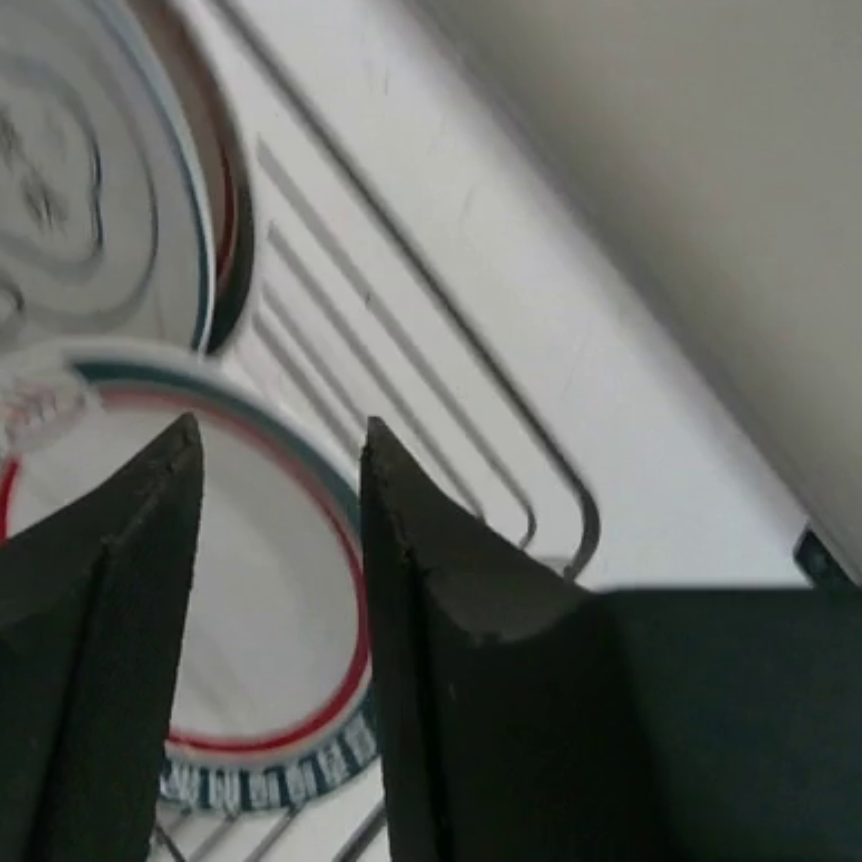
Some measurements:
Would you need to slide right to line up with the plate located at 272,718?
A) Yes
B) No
B
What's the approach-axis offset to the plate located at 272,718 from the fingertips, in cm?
2.0 cm
